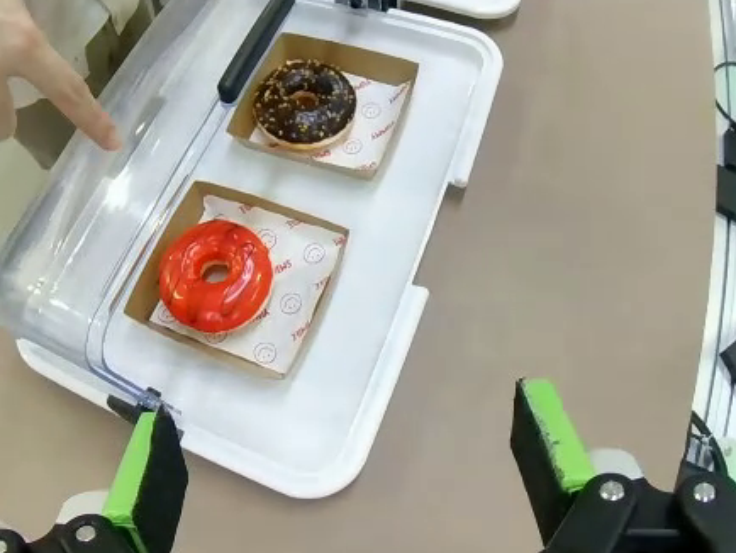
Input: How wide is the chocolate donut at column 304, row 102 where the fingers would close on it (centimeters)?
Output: About 9.1 centimeters.
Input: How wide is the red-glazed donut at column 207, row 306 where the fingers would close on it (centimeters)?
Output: About 8.7 centimeters.
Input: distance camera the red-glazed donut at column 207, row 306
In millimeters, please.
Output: About 454 millimeters.
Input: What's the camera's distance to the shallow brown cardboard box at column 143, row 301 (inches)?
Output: About 18.9 inches.
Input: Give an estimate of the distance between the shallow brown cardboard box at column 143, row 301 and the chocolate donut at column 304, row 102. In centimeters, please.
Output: About 22.9 centimeters.
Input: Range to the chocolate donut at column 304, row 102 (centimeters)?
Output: About 55.3 centimeters.
